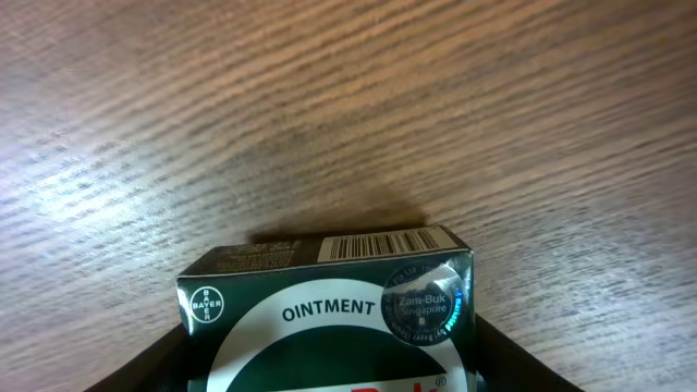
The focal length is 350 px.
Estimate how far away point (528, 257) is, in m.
0.100
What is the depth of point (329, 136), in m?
0.099
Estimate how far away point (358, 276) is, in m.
0.076
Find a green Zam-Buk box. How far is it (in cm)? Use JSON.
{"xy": [332, 314], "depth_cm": 7.6}
